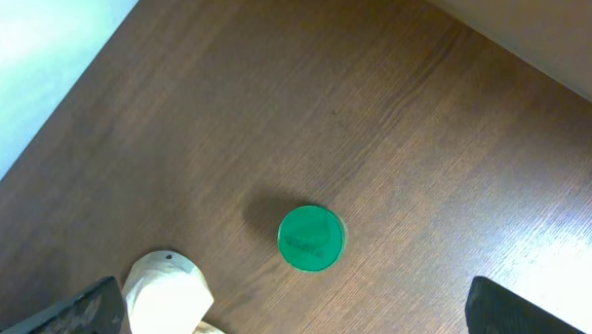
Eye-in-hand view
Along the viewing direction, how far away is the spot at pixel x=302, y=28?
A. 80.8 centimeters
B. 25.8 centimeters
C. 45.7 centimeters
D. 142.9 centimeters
C
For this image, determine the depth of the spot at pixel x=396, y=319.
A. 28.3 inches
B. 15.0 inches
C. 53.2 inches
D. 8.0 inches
B
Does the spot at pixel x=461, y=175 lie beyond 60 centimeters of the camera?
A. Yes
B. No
B
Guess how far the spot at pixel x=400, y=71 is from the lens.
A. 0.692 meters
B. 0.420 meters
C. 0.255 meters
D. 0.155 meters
B
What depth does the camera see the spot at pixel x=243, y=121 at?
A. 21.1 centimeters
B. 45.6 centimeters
B
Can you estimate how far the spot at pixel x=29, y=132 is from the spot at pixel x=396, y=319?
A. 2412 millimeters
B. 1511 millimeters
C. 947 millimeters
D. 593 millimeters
D
